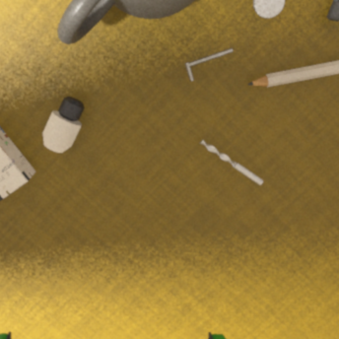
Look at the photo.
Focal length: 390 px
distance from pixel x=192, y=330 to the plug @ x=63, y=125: 7.9 inches
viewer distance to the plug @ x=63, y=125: 9.9 inches
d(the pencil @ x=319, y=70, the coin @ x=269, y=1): 2.2 inches
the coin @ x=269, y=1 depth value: 10.4 inches
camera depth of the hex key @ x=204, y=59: 10.6 inches
